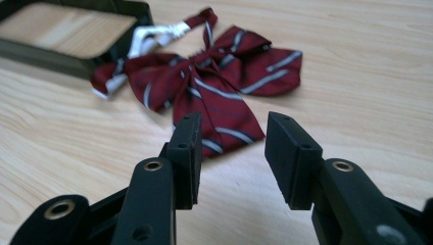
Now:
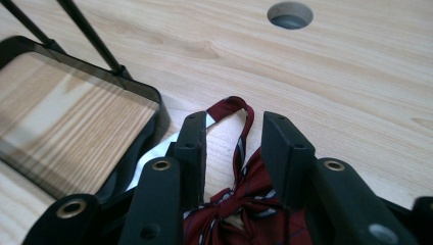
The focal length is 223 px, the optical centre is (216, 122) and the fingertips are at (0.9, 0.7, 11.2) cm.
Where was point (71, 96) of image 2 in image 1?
[77, 23]
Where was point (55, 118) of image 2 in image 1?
[64, 36]
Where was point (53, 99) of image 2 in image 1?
[61, 26]
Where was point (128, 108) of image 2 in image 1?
[123, 25]
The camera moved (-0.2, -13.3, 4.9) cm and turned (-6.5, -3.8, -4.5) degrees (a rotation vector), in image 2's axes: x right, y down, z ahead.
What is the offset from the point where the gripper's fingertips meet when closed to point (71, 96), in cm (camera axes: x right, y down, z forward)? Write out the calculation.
Match in image 1: (77, 23)
Lens distortion: small
Corrected for the turn = (77, 23) rotated by (6.5, 3.8, 4.5) degrees = (98, -15)
Disparity in y = -15 - 96 = -111 px
Pixels from centre = -15 - 122 = -137 px
Depth = (focal length * move down - pixels from centre * move ahead) / disparity = (223 * (-13.3) - (-137) * 4.9) / (-111) = (-2965.9 - (-671.3)) / (-111) = -2294.6 / (-111) = 20.7 cm
Right of the camera = (x - centre x) * depth / focal length = (71 - 216) * 20.7 / 223 = -13.5 cm
Down from the camera = (y - centre y) * depth / focal length = (96 - 122) * 20.7 / 223 = -2.4 cm
Offset = (right, down, depth) - fingertips = (-13.5, -2.4, 20.7) - (0.9, 0.7, 11.2) = (-14.4, -3.1, 9.5) cm
Would closing now pinch that exact spot? no
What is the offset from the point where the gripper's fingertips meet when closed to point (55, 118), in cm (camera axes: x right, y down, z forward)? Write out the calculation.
Match in image 1: (64, 36)
Lens distortion: small
Corrected for the turn = (64, 36) rotated by (6.5, 3.8, 4.5) degrees = (85, -2)
Disparity in y = -2 - 118 = -120 px
Pixels from centre = -2 - 122 = -124 px
Depth = (focal length * move down - pixels from centre * move ahead) / disparity = (223 * (-13.3) - (-124) * 4.9) / (-120) = (-2965.9 - (-607.6)) / (-120) = -2358.3 / (-120) = 19.7 cm
Right of the camera = (x - centre x) * depth / focal length = (55 - 216) * 19.7 / 223 = -14.2 cm
Down from the camera = (y - centre y) * depth / focal length = (118 - 122) * 19.7 / 223 = -0.4 cm
Offset = (right, down, depth) - fingertips = (-14.2, -0.4, 19.7) - (0.9, 0.7, 11.2) = (-15.1, -1.1, 8.5) cm
Would closing now pinch that exact spot? no
